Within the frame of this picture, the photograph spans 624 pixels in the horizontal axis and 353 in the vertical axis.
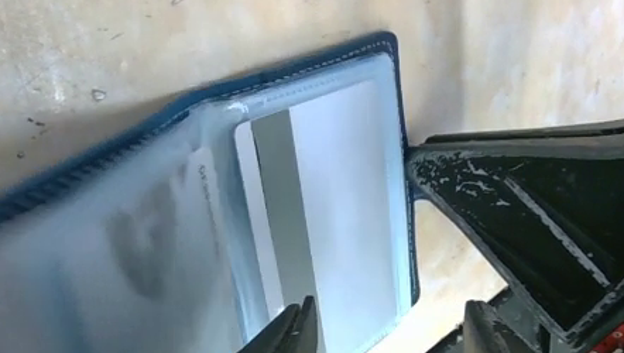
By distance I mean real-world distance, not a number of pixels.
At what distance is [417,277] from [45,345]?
0.480 ft

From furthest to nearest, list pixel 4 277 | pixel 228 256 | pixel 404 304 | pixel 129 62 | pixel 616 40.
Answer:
1. pixel 616 40
2. pixel 404 304
3. pixel 228 256
4. pixel 129 62
5. pixel 4 277

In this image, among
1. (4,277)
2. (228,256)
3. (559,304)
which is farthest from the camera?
(559,304)

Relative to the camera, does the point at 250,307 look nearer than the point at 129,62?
No

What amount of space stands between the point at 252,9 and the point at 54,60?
0.052 metres

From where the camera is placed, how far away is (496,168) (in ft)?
0.634

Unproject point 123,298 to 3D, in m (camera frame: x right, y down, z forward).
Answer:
(-0.042, 0.028, 0.142)

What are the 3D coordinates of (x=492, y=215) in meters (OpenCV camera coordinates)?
(0.060, 0.013, 0.198)

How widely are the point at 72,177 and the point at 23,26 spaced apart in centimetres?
3.1

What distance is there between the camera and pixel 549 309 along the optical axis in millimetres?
184

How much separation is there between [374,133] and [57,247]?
0.331 ft

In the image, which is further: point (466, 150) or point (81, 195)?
point (466, 150)

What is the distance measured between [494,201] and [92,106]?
4.86 inches

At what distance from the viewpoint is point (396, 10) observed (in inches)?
7.98

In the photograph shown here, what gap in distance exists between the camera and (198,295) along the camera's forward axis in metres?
0.159

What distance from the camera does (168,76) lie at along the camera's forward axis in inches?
5.92

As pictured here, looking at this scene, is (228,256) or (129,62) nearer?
(129,62)

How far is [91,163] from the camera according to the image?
0.140 metres

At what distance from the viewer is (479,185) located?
0.198 meters

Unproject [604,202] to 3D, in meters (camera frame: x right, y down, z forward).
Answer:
(0.089, 0.008, 0.176)

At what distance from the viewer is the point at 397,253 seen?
216 mm

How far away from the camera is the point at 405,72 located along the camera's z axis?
0.694 ft

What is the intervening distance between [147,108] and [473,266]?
17.7cm
